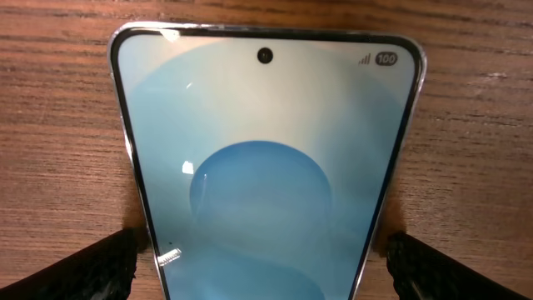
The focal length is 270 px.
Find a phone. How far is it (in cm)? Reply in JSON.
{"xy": [265, 109], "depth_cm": 7.2}
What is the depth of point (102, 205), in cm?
8.9
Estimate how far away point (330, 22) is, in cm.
6.3
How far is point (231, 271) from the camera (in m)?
0.102
